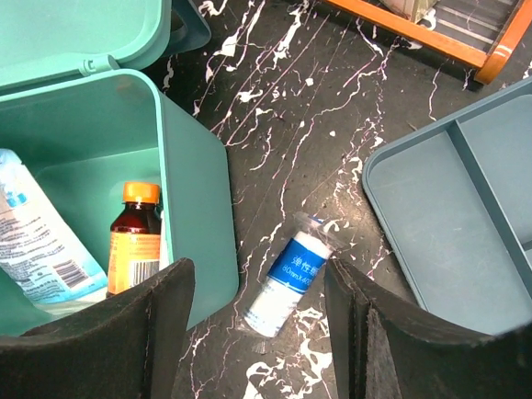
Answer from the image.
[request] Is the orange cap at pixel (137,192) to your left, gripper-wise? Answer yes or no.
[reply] Yes
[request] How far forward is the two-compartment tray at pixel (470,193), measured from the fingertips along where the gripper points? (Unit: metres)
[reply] 0.107 metres
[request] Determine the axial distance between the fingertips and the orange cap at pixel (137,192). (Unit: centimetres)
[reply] 12.3 centimetres
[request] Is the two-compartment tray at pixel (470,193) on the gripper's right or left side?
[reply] Right
